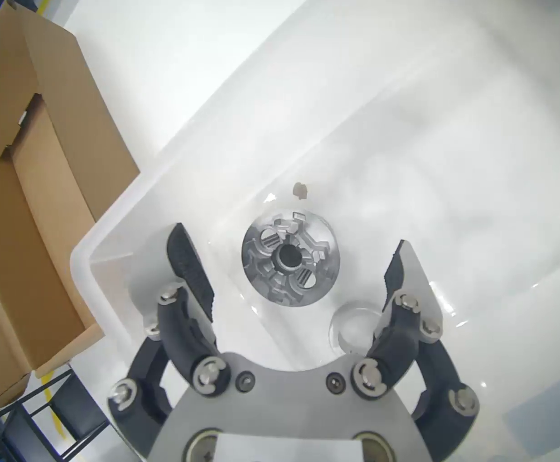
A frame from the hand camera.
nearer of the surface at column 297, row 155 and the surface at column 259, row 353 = the surface at column 297, row 155
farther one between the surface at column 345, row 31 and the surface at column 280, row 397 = the surface at column 345, row 31
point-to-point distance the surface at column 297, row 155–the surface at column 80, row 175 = 0.16 meters
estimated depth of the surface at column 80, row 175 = 0.15 meters
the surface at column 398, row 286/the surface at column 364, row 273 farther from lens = the surface at column 364, row 273
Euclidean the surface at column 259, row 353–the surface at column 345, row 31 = 0.26 meters
